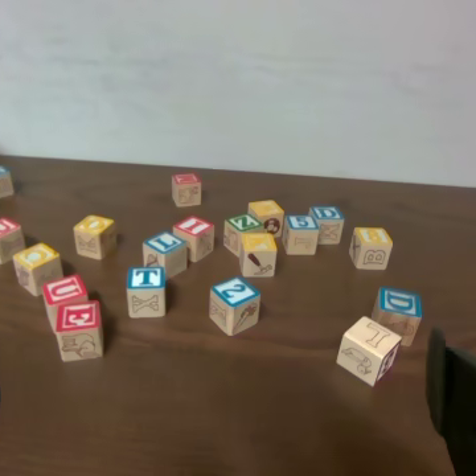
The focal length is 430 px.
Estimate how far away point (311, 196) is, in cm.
55.5
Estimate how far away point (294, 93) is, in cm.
55.8
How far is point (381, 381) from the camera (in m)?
0.305
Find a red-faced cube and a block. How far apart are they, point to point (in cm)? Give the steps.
Red-faced cube: pixel (193, 230), depth ≈ 41.5 cm
Block: pixel (369, 341), depth ≈ 29.9 cm
Gap across the image ≈ 14.9 cm
Depth gap = 41.5 - 29.9 = 11.6 cm
Total distance = √(gap across the image² + depth gap²) = √(14.9² + 11.6²) = 18.9 cm
